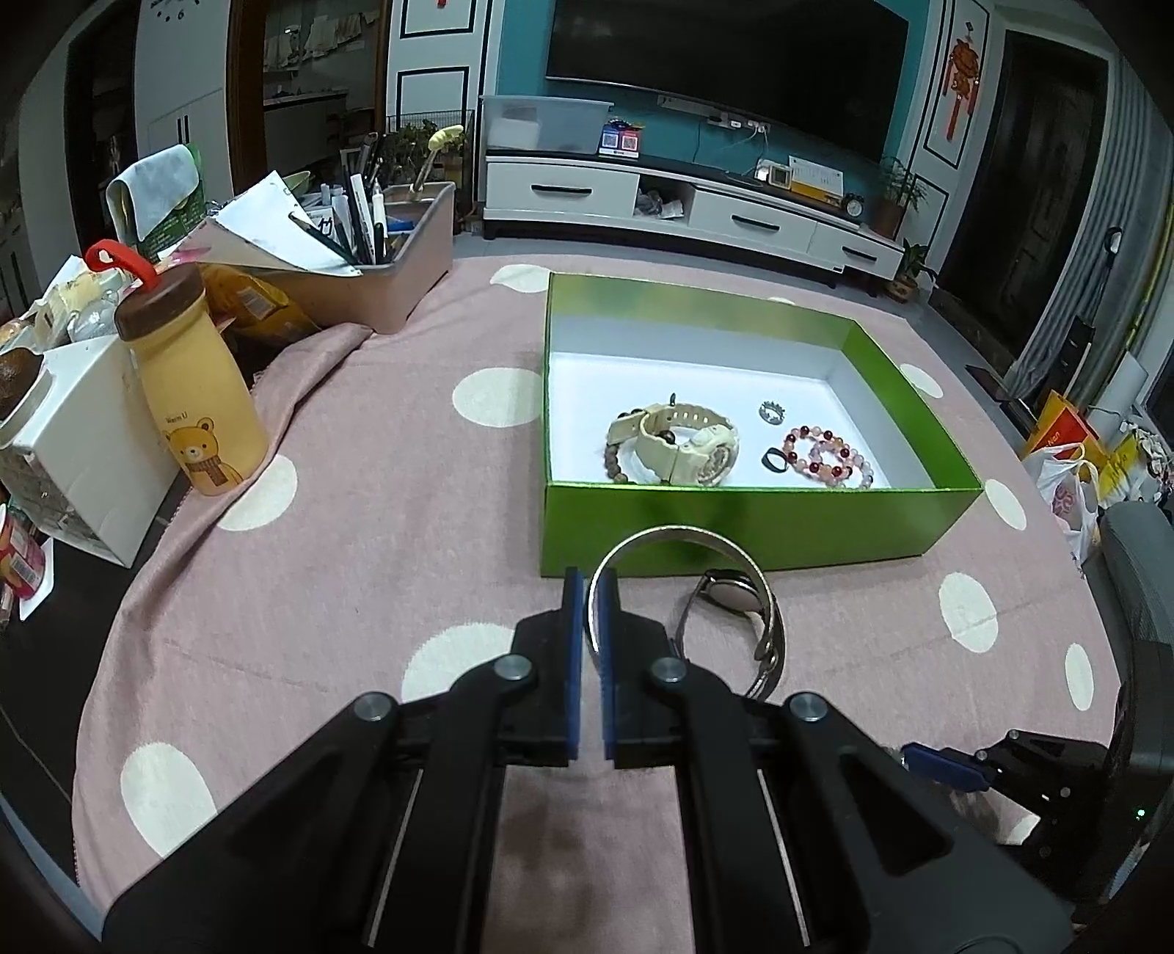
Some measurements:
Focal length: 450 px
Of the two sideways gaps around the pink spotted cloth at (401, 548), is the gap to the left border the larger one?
No
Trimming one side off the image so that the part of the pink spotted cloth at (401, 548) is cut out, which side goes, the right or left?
Left
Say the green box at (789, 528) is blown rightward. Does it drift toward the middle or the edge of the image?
The edge
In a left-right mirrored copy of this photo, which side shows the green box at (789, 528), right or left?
Left
